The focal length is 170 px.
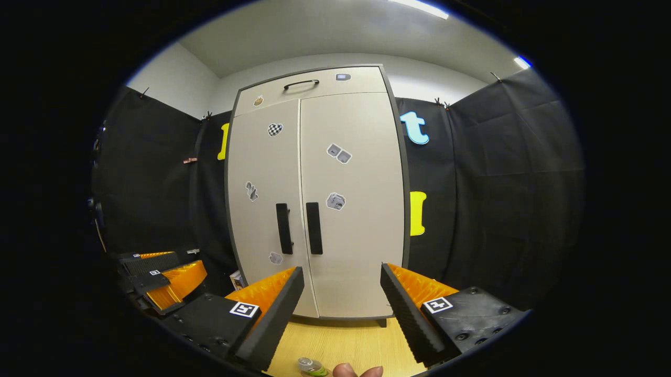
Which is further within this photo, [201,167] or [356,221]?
[201,167]

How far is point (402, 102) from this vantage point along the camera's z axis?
1.014 metres

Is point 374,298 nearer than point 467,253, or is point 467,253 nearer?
point 374,298

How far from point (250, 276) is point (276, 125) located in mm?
539

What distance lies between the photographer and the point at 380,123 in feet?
1.265

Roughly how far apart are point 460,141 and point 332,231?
1.148 metres

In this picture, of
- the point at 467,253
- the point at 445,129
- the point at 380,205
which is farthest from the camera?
the point at 445,129

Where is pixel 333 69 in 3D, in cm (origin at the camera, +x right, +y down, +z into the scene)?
(-1.2, -47.6, 42.8)

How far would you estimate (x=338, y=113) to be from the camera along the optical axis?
390mm

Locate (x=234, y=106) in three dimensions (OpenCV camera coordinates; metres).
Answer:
(-0.372, -0.358, 0.452)

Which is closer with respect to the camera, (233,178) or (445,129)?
(233,178)

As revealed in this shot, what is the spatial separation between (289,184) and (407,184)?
0.955 feet

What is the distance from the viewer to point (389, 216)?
0.381 meters

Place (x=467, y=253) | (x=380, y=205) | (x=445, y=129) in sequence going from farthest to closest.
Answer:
(x=445, y=129) > (x=467, y=253) > (x=380, y=205)

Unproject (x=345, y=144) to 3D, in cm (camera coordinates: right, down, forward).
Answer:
(2.2, -13.2, 38.7)

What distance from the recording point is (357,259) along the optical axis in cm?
38.7

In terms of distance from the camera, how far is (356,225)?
0.385 m

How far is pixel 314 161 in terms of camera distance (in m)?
0.392

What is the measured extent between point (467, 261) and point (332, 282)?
3.289ft

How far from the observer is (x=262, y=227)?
0.425 metres

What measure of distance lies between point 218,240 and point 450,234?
5.251ft

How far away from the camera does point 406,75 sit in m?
1.209

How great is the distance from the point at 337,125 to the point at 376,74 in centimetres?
27.4
